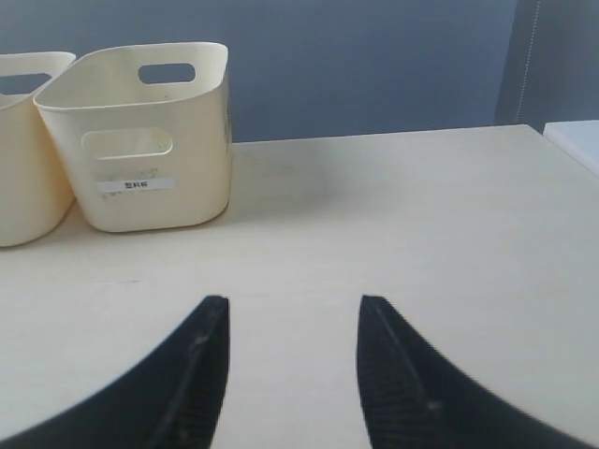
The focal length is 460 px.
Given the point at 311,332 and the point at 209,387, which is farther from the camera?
the point at 311,332

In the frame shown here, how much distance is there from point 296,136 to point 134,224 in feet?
1.874

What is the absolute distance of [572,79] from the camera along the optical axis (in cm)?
85.1

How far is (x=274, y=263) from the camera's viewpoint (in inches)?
17.07

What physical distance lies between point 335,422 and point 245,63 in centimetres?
76.8

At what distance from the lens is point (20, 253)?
0.470 m

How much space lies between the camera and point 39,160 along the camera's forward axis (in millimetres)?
461

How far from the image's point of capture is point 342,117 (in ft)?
3.211

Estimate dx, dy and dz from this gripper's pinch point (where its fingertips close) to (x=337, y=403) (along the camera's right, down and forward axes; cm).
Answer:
(2.7, 9.9, 18.5)

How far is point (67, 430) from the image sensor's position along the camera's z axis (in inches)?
2.42

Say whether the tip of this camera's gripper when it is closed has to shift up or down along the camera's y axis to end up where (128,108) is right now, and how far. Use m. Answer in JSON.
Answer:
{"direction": "up", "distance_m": 0.116}

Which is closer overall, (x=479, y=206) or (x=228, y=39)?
(x=479, y=206)

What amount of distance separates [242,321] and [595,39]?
2.588 ft

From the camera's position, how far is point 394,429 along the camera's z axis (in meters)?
0.087

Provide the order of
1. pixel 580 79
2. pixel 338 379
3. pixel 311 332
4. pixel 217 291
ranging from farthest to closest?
pixel 580 79 → pixel 217 291 → pixel 311 332 → pixel 338 379

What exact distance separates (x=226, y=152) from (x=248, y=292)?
173 millimetres

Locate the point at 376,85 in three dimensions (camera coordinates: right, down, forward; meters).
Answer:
(0.161, -0.244, 0.945)

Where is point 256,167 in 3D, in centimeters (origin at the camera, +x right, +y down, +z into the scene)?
(-5.4, -4.8, 60.5)

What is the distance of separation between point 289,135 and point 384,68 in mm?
237

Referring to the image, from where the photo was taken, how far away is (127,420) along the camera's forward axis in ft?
0.213

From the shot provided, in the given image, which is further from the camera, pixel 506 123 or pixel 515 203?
pixel 506 123

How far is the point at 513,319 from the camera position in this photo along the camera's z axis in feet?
1.172

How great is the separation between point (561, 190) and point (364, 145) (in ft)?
0.808

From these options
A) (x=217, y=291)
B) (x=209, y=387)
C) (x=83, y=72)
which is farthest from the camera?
(x=83, y=72)

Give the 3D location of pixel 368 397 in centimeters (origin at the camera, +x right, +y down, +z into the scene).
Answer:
(1.6, 4.4, 10.7)

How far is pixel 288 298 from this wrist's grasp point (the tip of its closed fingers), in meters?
0.276

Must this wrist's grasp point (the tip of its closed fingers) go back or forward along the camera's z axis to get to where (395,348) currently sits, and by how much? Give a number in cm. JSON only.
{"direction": "back", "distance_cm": 3.1}
